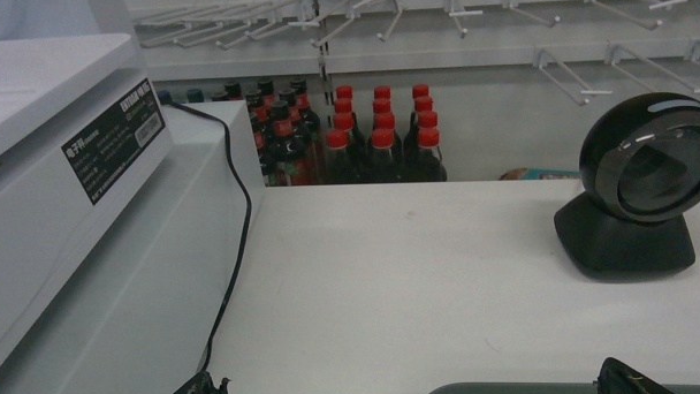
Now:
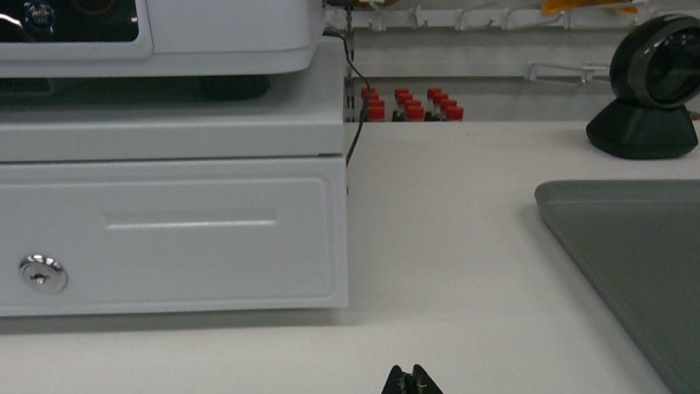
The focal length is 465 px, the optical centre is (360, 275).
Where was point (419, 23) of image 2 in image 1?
[400, 8]
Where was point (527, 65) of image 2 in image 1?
[537, 49]
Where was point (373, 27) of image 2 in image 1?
[347, 14]
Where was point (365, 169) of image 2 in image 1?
[248, 309]
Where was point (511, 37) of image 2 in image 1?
[516, 16]
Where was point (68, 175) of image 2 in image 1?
out of view
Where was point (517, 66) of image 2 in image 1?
[524, 51]
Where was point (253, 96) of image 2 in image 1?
out of view
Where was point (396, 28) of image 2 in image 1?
[374, 13]
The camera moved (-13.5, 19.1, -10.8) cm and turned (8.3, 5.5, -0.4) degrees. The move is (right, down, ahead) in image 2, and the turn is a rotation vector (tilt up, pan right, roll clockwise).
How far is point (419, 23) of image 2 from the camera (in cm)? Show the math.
Match in image 1: (400, 8)
Lens distortion: small
Without the rotation = (400, 8) rotated by (-8.3, -5.5, 0.4) degrees = (356, 92)
Disparity in y = 92 - 23 = 69 px
Pixels from centre = 92 - 275 = -183 px
Depth = (focal length * move down - pixels from centre * move ahead) / disparity = (465 * 19.1 - (-183) * (-10.8)) / 69 = (8881.5 - 1976.4) / 69 = 6905.1 / 69 = 100.1 cm
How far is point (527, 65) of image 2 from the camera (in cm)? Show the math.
Match in image 1: (537, 49)
Lens distortion: small
Without the rotation = (537, 49) rotated by (-8.3, -5.5, 0.4) degrees = (481, 134)
Disparity in y = 134 - 65 = 69 px
Pixels from centre = 134 - 275 = -141 px
Depth = (focal length * move down - pixels from centre * move ahead) / disparity = (465 * 19.1 - (-141) * (-10.8)) / 69 = (8881.5 - 1522.8) / 69 = 7358.7 / 69 = 106.6 cm
